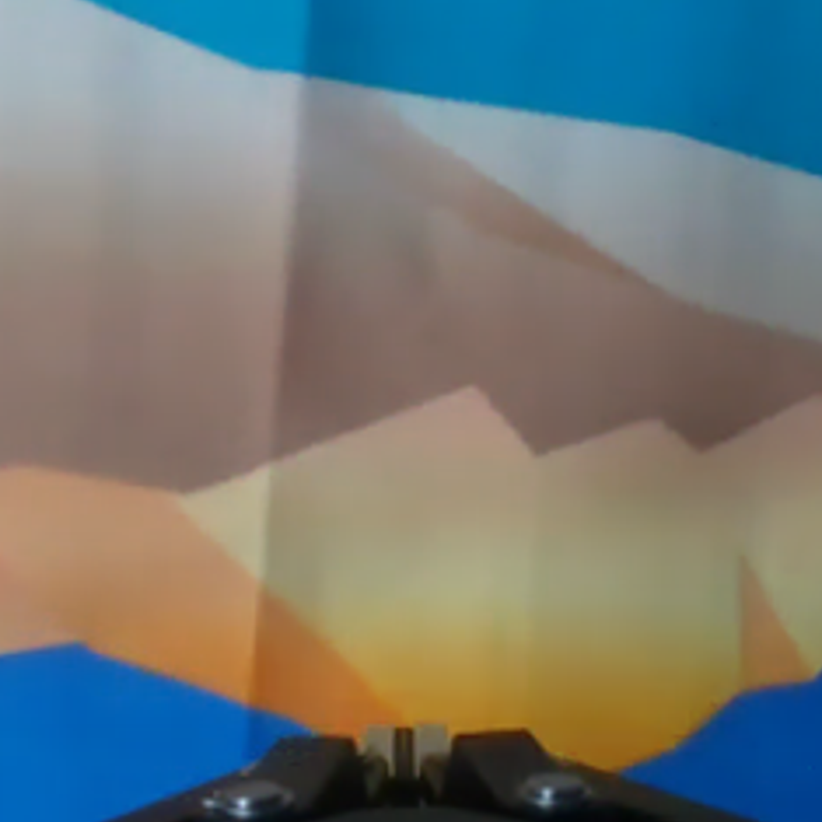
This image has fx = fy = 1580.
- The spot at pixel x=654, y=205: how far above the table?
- Its height is 0.0 cm.
